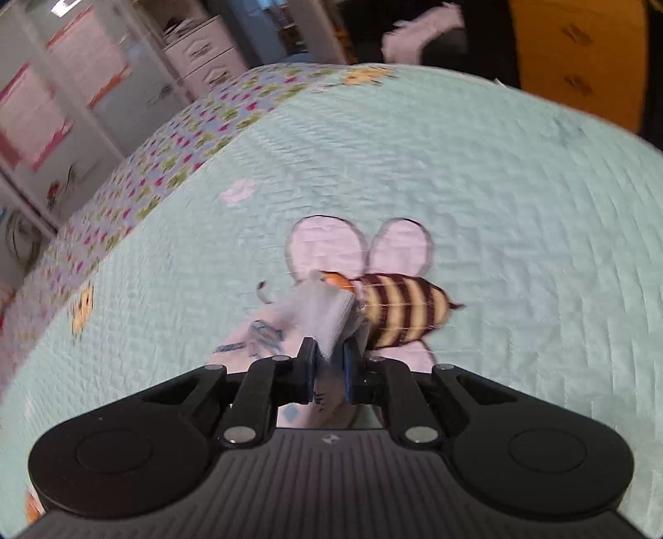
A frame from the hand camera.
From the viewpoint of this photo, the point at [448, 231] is 19 cm away.
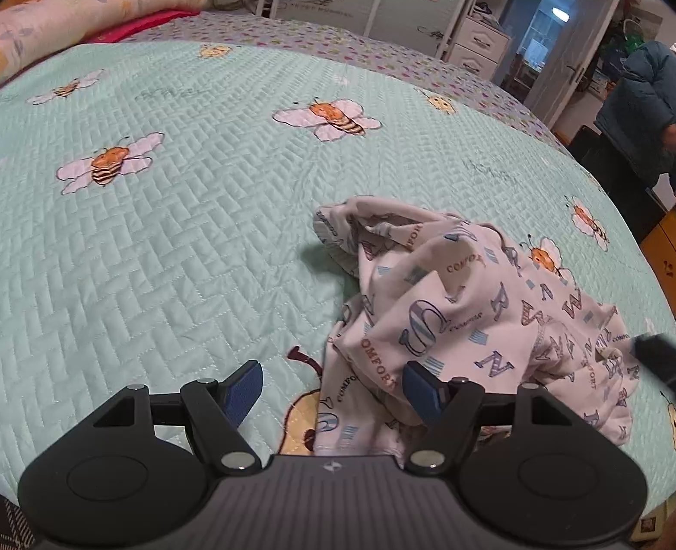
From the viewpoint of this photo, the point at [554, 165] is 71 cm away.
